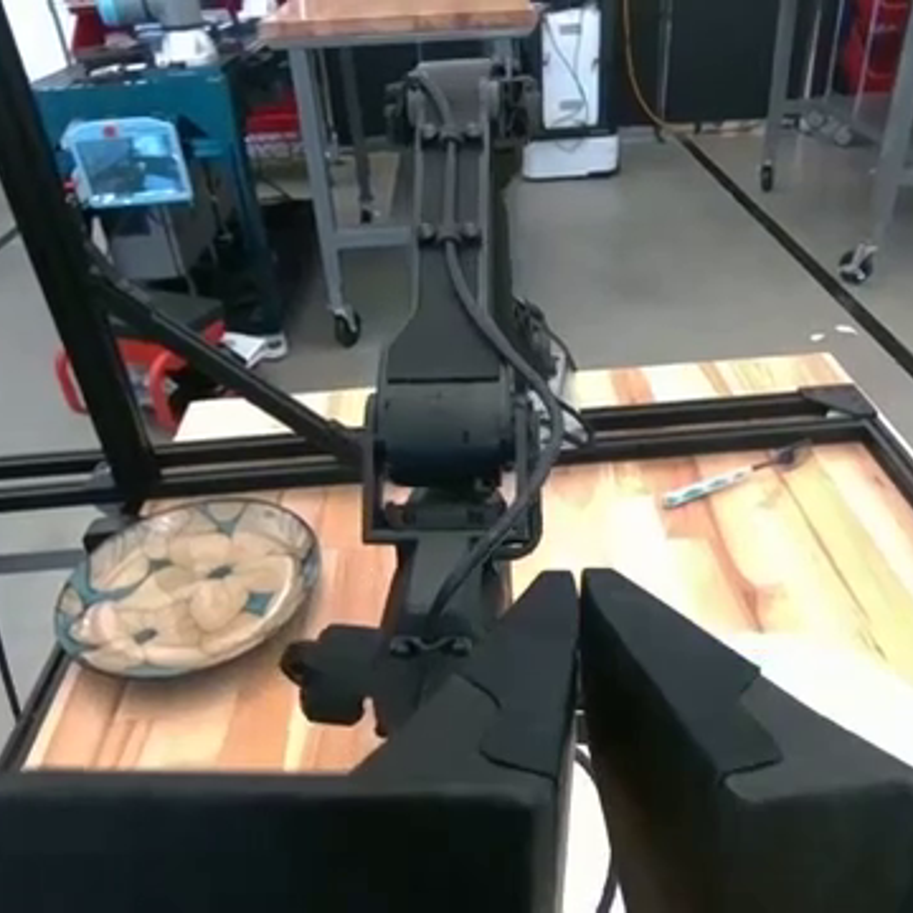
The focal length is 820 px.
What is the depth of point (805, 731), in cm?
6.3
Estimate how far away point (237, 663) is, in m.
0.638
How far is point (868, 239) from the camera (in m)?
2.984
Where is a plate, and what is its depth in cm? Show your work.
Location: (194, 584)
Edges: (56, 624), (315, 554)
Size in pixels = √((315 − 56)² + (624 − 554)²) = 268 px
True size ≈ 21.3 cm
Depth = focal length × true size / size in pixels = 820 × 21.3 / 268 = 65.2 cm
